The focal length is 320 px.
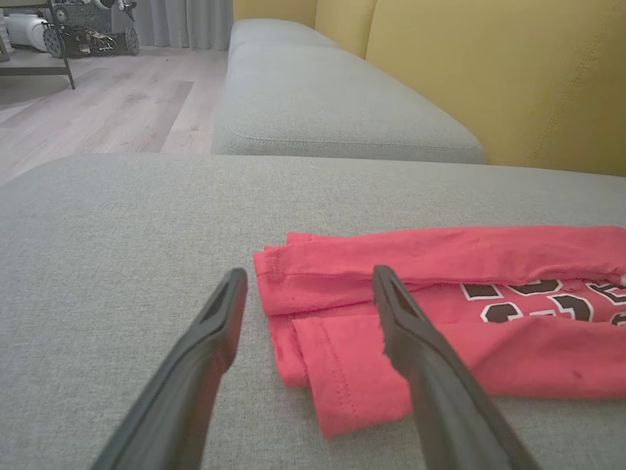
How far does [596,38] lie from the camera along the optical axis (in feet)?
1.711

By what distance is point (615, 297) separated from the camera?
22.4 centimetres

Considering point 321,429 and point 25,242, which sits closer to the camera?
point 321,429

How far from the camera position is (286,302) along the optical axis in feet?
0.631

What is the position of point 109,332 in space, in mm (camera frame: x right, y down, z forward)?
(-122, 59, 184)

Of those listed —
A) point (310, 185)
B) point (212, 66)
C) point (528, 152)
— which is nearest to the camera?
point (310, 185)

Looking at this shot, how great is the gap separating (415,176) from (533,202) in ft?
0.439

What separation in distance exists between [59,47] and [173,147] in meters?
2.055

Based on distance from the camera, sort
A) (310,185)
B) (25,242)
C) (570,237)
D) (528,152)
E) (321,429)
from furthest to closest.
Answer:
(528,152) → (310,185) → (570,237) → (25,242) → (321,429)

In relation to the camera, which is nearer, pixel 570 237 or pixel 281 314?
pixel 281 314

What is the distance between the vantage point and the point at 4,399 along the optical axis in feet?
0.490

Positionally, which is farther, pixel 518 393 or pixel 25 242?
pixel 25 242

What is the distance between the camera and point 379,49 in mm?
1315

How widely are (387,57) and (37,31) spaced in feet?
9.225

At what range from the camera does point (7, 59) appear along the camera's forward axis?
86.05 inches

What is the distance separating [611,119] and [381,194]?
572mm

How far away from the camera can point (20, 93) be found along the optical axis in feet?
5.353

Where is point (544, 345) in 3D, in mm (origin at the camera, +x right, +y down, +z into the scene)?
(135, 65, 182)

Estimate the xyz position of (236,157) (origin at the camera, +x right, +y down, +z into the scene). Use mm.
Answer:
(-98, -99, 409)

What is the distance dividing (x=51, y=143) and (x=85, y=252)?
1330 mm

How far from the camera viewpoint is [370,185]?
0.363 metres

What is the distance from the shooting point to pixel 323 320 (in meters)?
0.185

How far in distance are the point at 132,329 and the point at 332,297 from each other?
0.124 meters
